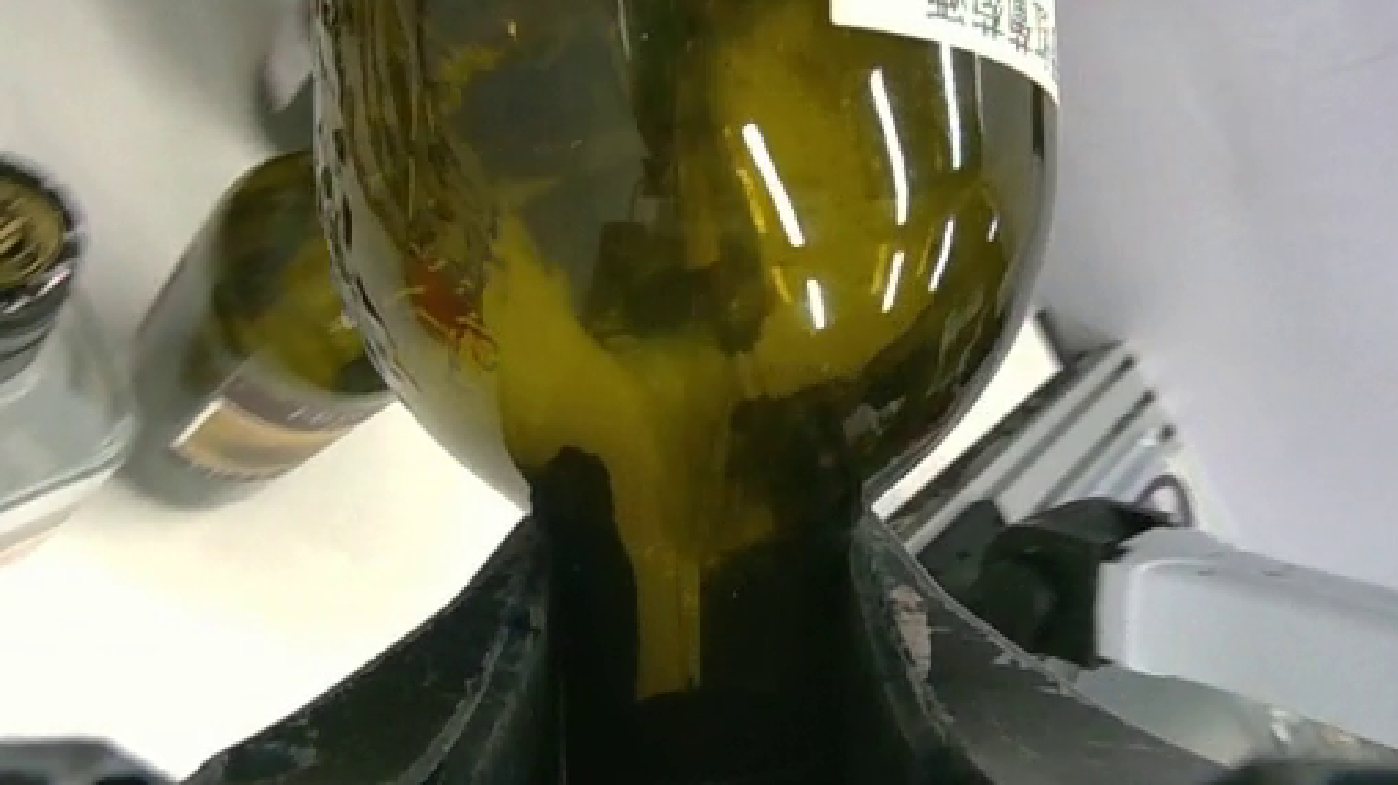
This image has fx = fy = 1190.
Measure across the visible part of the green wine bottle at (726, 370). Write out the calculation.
Real size ≈ 5.5 cm
Endpoints: (383, 370), (990, 370)
Size in pixels = 990 − 383 = 607 px
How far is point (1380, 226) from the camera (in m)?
0.713
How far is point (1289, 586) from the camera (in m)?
0.495
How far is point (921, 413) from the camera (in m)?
0.105
